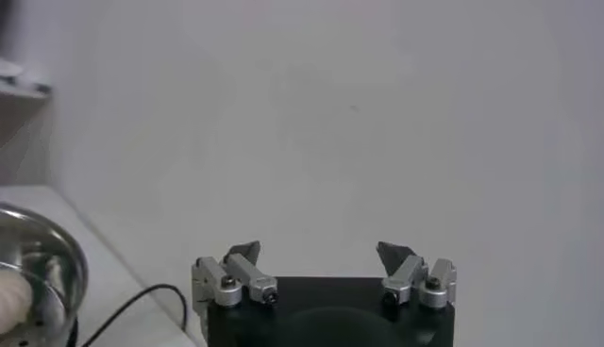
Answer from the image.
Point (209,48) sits 49.8 centimeters from the camera.
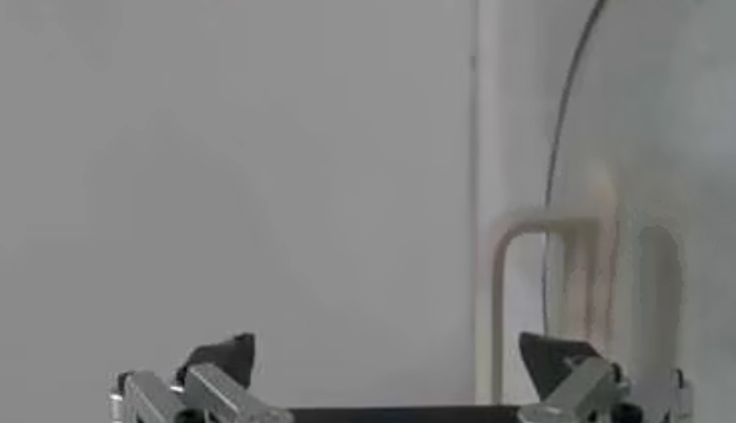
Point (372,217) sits 64.4 centimeters from the camera.
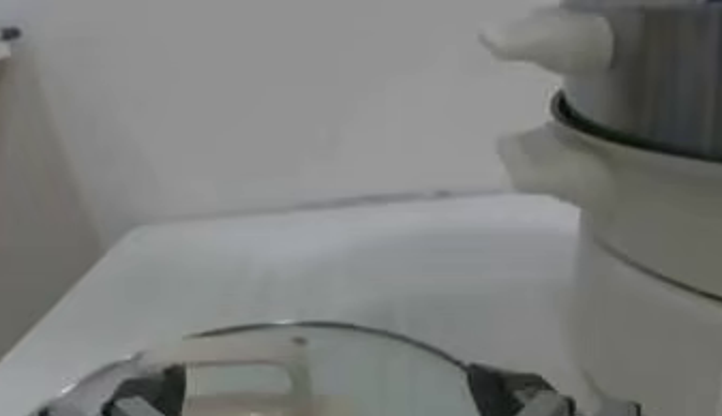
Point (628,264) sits 32.9 centimeters from the camera.
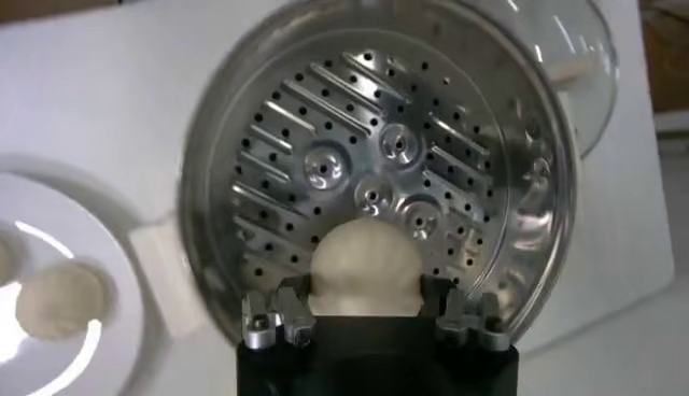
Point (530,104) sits 29.4 centimeters from the camera.
